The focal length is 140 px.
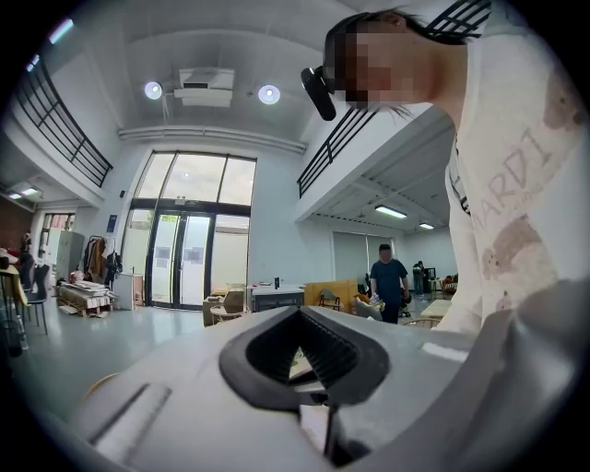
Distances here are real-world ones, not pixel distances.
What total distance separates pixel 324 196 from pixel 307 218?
1439 mm

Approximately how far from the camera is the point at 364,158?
1463mm

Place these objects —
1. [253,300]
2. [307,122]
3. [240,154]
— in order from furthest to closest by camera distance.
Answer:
[240,154] → [307,122] → [253,300]

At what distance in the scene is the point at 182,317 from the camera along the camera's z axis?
208.8 centimetres

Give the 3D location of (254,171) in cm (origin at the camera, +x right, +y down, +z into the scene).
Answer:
(-117.7, -188.5, 367.4)

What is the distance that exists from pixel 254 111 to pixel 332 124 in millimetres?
2445

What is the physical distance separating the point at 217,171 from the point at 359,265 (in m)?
5.190

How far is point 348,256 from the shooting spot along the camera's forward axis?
4.156 metres

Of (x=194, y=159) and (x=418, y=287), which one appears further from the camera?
(x=418, y=287)

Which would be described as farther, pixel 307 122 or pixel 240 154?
pixel 240 154

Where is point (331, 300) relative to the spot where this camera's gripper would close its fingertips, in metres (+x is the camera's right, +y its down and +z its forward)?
(0.879, 1.564, 3.146)

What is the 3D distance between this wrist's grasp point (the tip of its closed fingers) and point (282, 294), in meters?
1.793

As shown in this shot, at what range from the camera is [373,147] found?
1314mm

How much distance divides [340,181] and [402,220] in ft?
12.117

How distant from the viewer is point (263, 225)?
336.6 cm

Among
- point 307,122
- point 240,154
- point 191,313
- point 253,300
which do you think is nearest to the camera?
point 253,300

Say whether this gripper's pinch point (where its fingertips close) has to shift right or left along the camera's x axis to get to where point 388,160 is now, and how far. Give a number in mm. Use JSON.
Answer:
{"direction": "right", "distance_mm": 1353}

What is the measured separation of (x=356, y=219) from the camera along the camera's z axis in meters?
4.204

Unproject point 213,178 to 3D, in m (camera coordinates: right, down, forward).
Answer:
(-2.279, -1.615, 3.345)

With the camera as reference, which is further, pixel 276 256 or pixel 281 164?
pixel 281 164

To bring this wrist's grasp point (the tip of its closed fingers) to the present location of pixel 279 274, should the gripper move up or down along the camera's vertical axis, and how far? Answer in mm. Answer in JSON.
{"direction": "down", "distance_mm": 852}

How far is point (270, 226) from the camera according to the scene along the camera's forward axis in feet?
11.228

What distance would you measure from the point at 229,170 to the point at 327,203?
9.551 ft

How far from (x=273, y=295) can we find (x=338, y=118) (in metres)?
3.454

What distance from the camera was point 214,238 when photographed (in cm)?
309.9

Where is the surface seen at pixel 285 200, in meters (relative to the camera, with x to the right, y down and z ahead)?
(-0.291, -0.983, 3.680)

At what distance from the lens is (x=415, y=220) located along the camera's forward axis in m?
3.890
